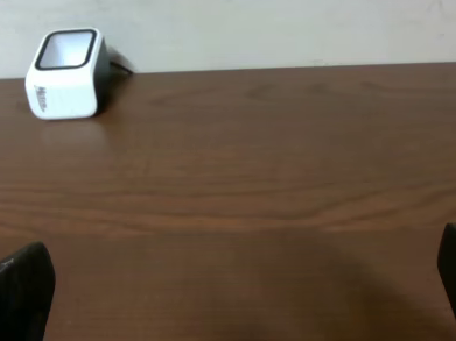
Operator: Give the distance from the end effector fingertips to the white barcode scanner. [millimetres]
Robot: 440 millimeters
